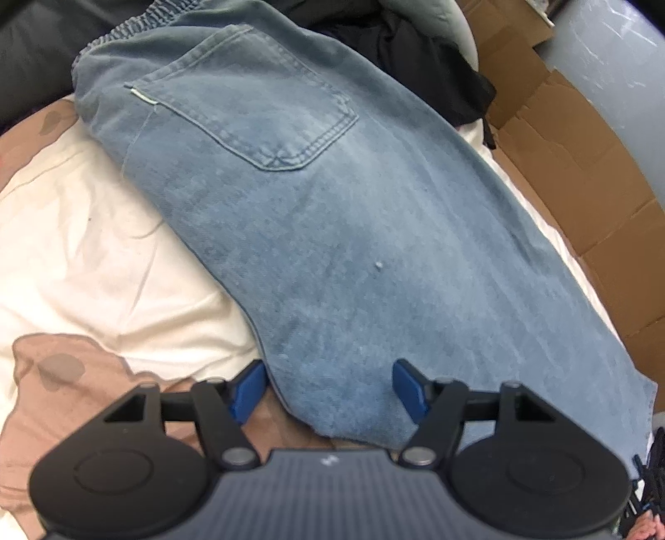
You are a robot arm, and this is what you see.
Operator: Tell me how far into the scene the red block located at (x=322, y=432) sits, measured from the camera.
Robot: I don't see a red block.
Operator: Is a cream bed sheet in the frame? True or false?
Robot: True.
